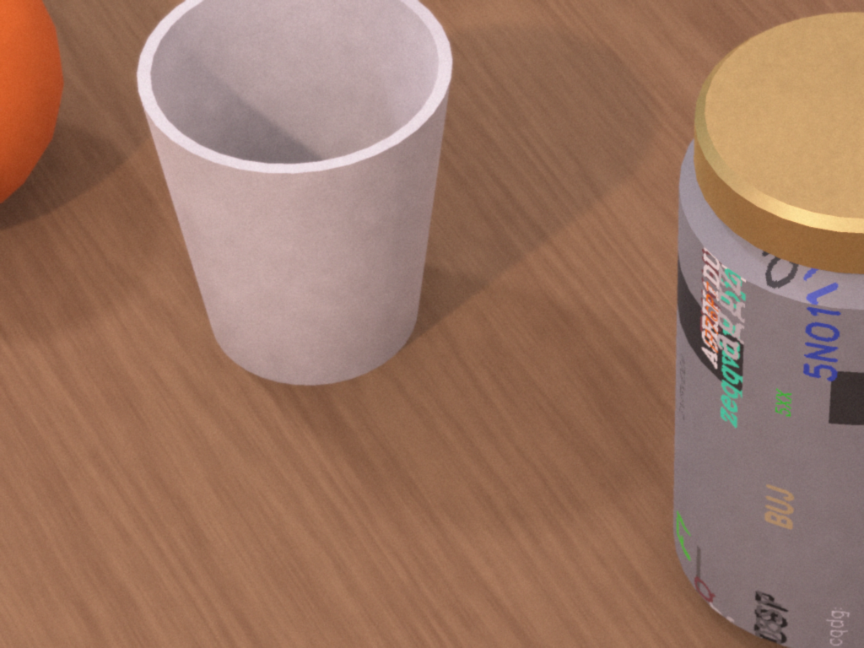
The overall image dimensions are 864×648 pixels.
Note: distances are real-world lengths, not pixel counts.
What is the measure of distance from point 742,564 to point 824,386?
0.064m

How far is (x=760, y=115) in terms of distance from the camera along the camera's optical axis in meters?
0.740

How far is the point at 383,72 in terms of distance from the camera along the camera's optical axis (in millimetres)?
869

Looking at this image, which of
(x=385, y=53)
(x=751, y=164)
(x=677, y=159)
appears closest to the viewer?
(x=751, y=164)

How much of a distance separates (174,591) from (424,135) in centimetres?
11.7

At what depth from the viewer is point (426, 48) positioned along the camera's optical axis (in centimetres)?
84.9

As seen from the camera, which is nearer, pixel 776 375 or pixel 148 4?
pixel 776 375

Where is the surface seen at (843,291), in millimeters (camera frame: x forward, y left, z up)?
(729, -81, 6)

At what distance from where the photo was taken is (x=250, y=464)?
857 mm

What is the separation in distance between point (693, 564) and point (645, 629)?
19 mm

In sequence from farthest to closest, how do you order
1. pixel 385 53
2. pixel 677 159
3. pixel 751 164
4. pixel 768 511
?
1. pixel 677 159
2. pixel 385 53
3. pixel 768 511
4. pixel 751 164

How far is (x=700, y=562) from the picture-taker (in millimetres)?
808

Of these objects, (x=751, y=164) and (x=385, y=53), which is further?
(x=385, y=53)

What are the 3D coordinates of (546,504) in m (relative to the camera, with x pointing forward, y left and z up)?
(0.845, -0.026, -0.041)

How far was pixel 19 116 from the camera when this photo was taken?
883 mm

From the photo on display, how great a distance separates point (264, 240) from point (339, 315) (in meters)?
0.033

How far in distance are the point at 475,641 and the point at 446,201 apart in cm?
14.4

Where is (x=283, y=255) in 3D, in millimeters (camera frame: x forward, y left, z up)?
(835, 34, 16)

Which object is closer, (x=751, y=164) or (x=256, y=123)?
(x=751, y=164)

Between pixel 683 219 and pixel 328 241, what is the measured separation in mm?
109

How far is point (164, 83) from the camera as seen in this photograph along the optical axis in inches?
33.45

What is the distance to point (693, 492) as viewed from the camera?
0.797m

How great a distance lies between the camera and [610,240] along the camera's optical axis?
0.906 meters
